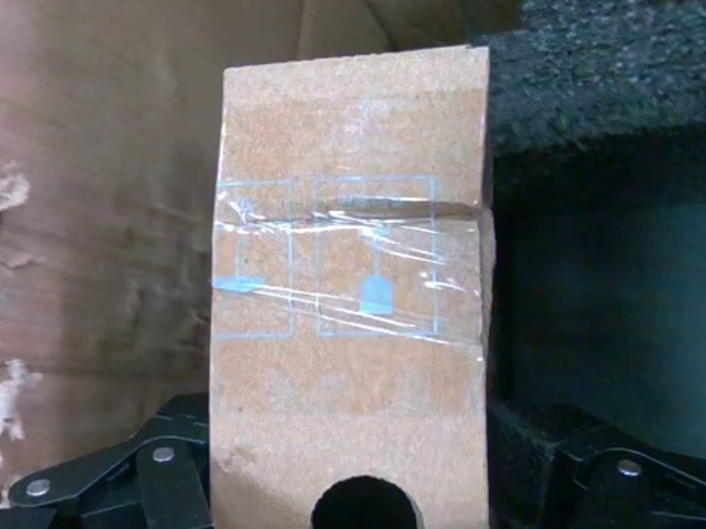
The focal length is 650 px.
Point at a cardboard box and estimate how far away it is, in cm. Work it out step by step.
Pixel: (348, 272)
Edge pixels: (211, 353), (483, 352)
Span in pixels = √((483 − 211)² + (353 − 352)²) = 272 px
Physical span ≈ 5.2 cm
Distance from the camera = focal length × physical span ÷ span in pixels = 650 × 5.2 ÷ 272 = 12.4 cm
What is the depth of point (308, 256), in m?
0.13
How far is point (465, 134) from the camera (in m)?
0.12
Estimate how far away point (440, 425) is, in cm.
12.2
